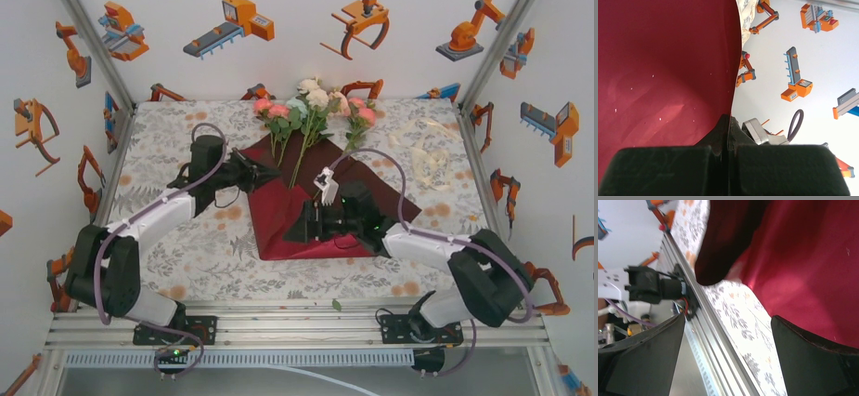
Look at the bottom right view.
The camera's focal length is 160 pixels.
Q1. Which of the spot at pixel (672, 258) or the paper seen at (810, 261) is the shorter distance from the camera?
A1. paper seen at (810, 261)

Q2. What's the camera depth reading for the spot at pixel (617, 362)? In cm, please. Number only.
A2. 6.1

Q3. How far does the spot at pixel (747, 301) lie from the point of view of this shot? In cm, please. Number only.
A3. 27.8

